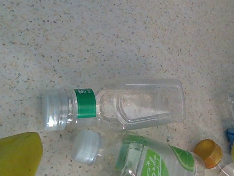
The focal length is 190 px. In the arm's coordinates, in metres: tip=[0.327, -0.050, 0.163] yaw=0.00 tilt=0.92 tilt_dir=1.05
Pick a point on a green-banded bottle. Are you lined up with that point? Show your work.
Green-banded bottle: pixel (123, 108)
Spot straight below the gripper: (62, 134)
Offset right in the image: about 0.046 m
Offset up in the image: about 0.027 m
Image right, in the arm's axes = (cos(yaw), sin(yaw)) = (cos(0.00), sin(0.00)) = (1.000, 0.000)
Image up, in the arm's axes = (-sin(yaw), cos(yaw)) = (0.000, 1.000)
Move = offset right * image right + offset up * image up = 0.046 * (1.000, 0.000) + 0.027 * (0.000, 1.000) = (0.046, 0.027) m
New position = tip + move = (0.327, -0.050) + (0.046, 0.027) = (0.373, -0.023) m
Distance to move = sqrt(0.046^2 + 0.027^2) = 0.053 m
Lined up (within 0.02 m)? 0.053 >= 0.02, so no
